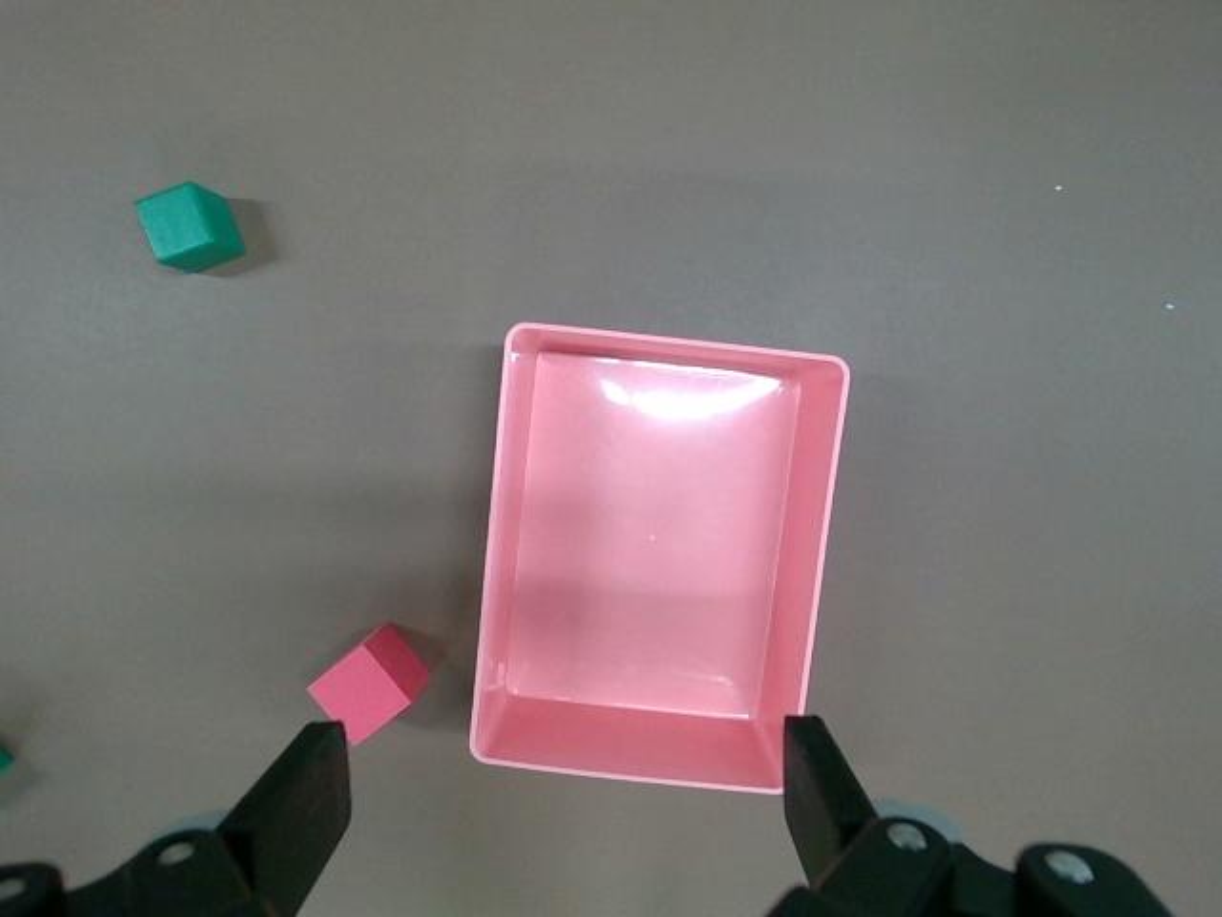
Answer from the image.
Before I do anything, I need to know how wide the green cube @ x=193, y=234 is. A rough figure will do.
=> Maybe 6 cm.
